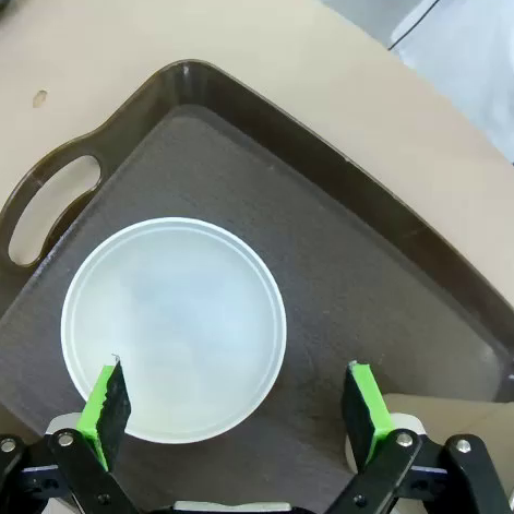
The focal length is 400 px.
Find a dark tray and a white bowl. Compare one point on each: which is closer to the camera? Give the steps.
Dark tray: pixel (375, 290), depth ≈ 26.5 cm
White bowl: pixel (172, 296), depth ≈ 22.3 cm
Depths: 22.3 < 26.5
Closer: white bowl
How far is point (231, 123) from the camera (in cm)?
27.0
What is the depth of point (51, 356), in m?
0.23
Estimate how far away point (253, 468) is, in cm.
23.4
